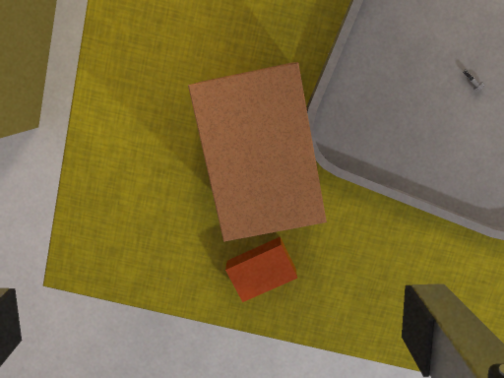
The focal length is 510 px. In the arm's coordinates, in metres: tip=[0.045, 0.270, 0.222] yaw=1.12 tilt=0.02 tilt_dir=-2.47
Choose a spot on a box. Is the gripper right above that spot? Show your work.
Box: at (259, 151)
Going straight down, the gripper lands at: (240, 159)
Offset right in the picture ≈ 0.014 m
Offset up in the picture ≈ 0.006 m
Picture right, in the arm's axes = (cos(yaw), sin(yaw)) = (cos(1.12), sin(1.12)) = (0.436, 0.900)
Picture up, in the arm's axes = (-sin(yaw), cos(yaw)) = (-0.900, 0.436)
Move = offset right × picture right + offset up × picture up = 0.014 × (0.436, 0.900) + 0.006 × (-0.900, 0.436) = (0.001, 0.015) m
Target = tip + move = (0.045, 0.270) + (0.001, 0.015) = (0.046, 0.285) m
Distance to move = √(0.001² + 0.015²) = 0.015 m
Lined up (within 0.02 m)? 0.015 < 0.02, so yes
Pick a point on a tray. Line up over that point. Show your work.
Tray: at (417, 106)
Going straight down, the gripper lands at: (240, 159)
Offset right in the picture ≈ 0.159 m
Offset up in the picture ≈ 0.030 m
Picture right, in the arm's axes = (cos(yaw), sin(yaw)) = (cos(1.12), sin(1.12)) = (0.436, 0.900)
Picture up, in the arm's axes = (-sin(yaw), cos(yaw)) = (-0.900, 0.436)
Move = offset right × picture right + offset up × picture up = 0.159 × (0.436, 0.900) + 0.030 × (-0.900, 0.436) = (0.042, 0.156) m
Target = tip + move = (0.045, 0.270) + (0.042, 0.156) = (0.087, 0.426) m
Distance to move = √(0.042² + 0.156²) = 0.162 m
Lined up before the move (within 0.02 m)? 0.162 ≥ 0.02, so no
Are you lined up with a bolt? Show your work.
Bolt: at (473, 81)
Going straight down, the gripper lands at: (240, 159)
Offset right in the picture ≈ 0.206 m
Offset up in the picture ≈ 0.053 m
Picture right, in the arm's axes = (cos(yaw), sin(yaw)) = (cos(1.12), sin(1.12)) = (0.436, 0.900)
Picture up, in the arm's axes = (-sin(yaw), cos(yaw)) = (-0.900, 0.436)
Move = offset right × picture right + offset up × picture up = 0.206 × (0.436, 0.900) + 0.053 × (-0.900, 0.436) = (0.042, 0.209) m
Target = tip + move = (0.045, 0.270) + (0.042, 0.209) = (0.087, 0.479) m
Distance to move = √(0.042² + 0.209²) = 0.213 m
Lined up (within 0.02 m)? 0.213 ≥ 0.02, so no
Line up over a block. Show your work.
Block: at (261, 269)
Going straight down, the gripper lands at: (240, 159)
Offset right in the picture ≈ 0.015 m
Offset up in the picture ≈ -0.119 m
Picture right, in the arm's axes = (cos(yaw), sin(yaw)) = (cos(1.12), sin(1.12)) = (0.436, 0.900)
Picture up, in the arm's axes = (-sin(yaw), cos(yaw)) = (-0.900, 0.436)
Move = offset right × picture right + offset up × picture up = 0.015 × (0.436, 0.900) + (-0.119) × (-0.900, 0.436) = (0.114, -0.038) m
Target = tip + move = (0.045, 0.270) + (0.114, -0.038) = (0.159, 0.232) m
Distance to move = √(0.114² + (-0.038)²) = 0.120 m
Lined up before the move (within 0.02 m)? 0.120 ≥ 0.02, so no
